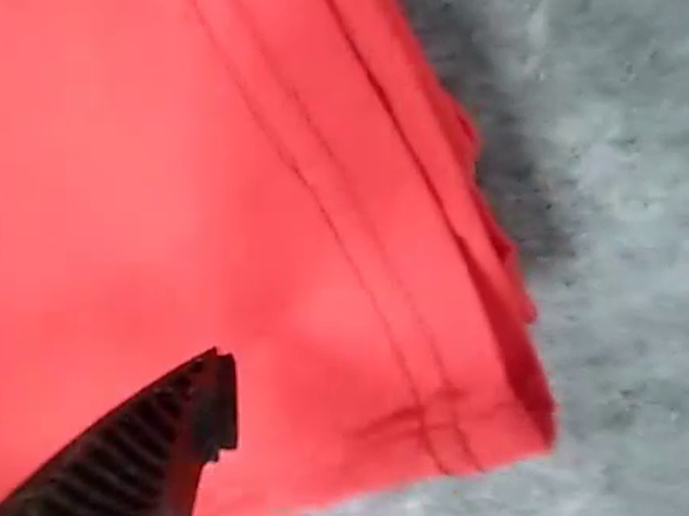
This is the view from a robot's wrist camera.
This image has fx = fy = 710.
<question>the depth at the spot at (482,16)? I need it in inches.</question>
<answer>approx. 5.2 inches</answer>
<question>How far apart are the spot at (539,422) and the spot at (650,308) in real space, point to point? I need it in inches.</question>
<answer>approx. 1.3 inches</answer>
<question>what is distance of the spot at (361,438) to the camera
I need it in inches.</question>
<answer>approx. 6.2 inches</answer>
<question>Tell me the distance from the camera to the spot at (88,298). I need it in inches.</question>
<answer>approx. 6.0 inches</answer>
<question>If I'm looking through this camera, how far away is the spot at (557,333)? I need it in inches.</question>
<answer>approx. 6.2 inches</answer>
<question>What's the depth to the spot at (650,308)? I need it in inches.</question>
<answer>approx. 6.0 inches</answer>
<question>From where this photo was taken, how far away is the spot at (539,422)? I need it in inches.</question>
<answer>approx. 5.9 inches</answer>
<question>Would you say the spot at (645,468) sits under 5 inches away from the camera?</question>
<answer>no</answer>
